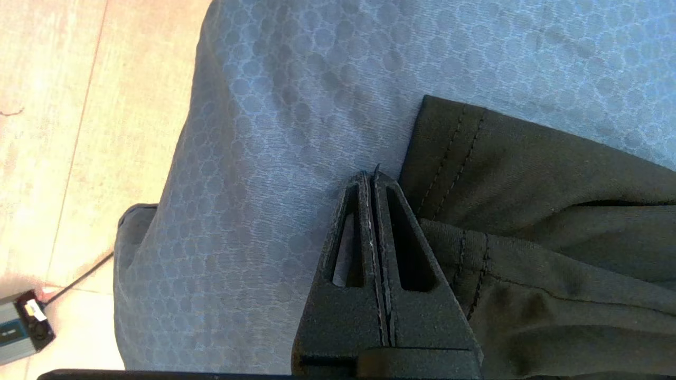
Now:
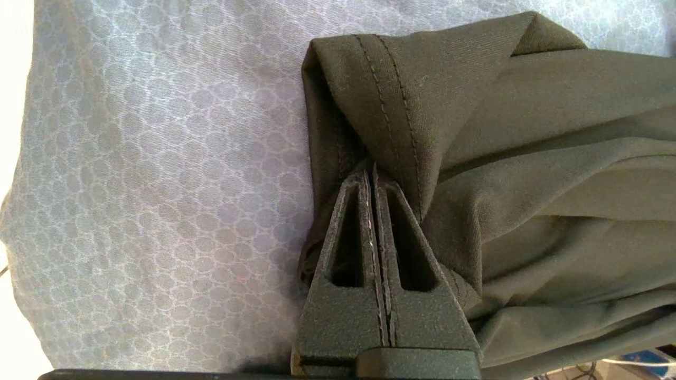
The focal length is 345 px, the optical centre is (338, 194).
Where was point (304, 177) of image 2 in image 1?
hidden
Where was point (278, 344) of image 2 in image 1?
out of view
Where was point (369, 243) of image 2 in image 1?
on the gripper
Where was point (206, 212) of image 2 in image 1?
hidden
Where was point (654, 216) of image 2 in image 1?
out of view
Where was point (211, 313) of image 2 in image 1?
out of view
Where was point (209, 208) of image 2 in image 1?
hidden
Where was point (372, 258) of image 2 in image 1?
on the gripper
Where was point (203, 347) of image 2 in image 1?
out of view
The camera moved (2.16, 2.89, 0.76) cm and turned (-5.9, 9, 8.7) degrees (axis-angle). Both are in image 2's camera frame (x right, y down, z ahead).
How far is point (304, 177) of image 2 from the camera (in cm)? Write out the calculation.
Same point in image 1: hidden, so can't triangulate
Depth ≈ 12.5 cm
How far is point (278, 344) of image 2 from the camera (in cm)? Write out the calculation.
Same point in image 1: out of view, so can't triangulate
Depth ≈ 14.2 cm
